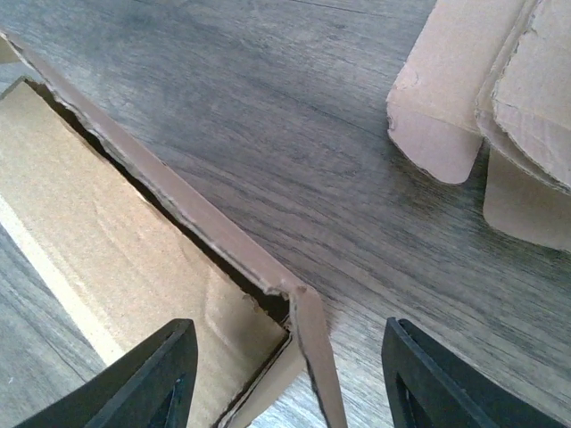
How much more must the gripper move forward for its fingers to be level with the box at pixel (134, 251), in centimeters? 3.2
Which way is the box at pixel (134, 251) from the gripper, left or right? left
